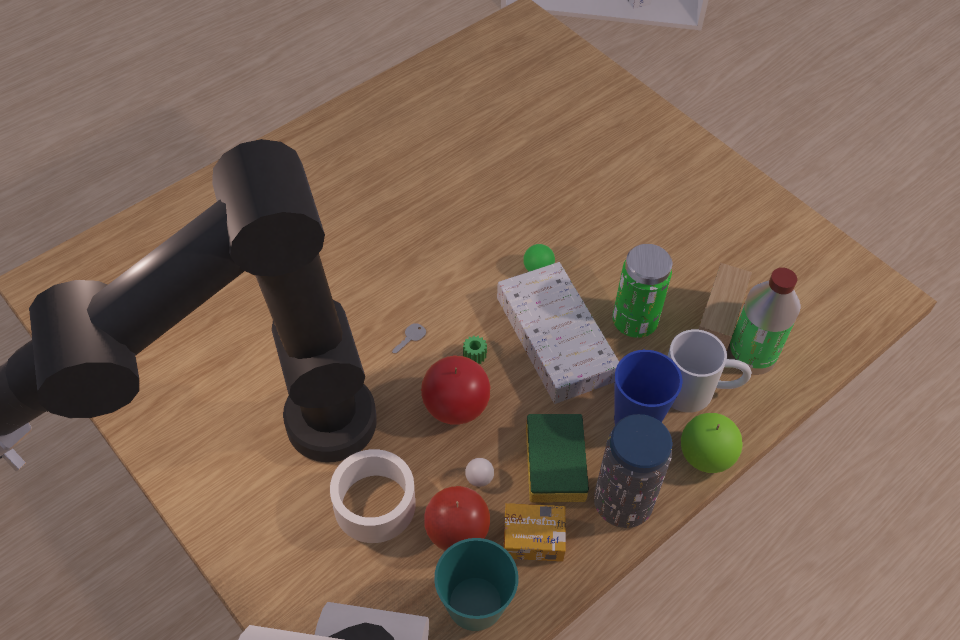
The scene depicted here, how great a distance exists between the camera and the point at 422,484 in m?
1.225

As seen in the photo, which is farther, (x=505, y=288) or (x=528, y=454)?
(x=505, y=288)

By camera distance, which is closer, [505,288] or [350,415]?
[350,415]

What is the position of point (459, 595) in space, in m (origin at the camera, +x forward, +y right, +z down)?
(1.143, -0.023, 0.304)

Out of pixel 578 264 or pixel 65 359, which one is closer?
pixel 65 359

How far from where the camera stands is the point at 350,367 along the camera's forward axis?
110.3cm

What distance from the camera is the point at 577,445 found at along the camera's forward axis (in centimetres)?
122.4

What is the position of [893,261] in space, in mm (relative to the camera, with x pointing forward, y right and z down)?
(2492, 995, -141)

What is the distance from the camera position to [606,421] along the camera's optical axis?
4.196 feet

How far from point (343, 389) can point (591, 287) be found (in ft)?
1.374

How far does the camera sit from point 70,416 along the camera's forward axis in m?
0.915

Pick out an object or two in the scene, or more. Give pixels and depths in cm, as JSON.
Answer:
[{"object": "box", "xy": [557, 332], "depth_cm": 131.1}, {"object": "gear", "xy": [475, 349], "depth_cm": 133.4}]

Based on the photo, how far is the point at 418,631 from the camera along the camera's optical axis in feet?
3.209

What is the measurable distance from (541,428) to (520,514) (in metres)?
0.115

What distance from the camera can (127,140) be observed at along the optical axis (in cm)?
267.9

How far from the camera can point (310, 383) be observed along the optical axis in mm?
1102

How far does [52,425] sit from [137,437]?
106.1 cm

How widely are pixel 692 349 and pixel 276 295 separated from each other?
1.799ft
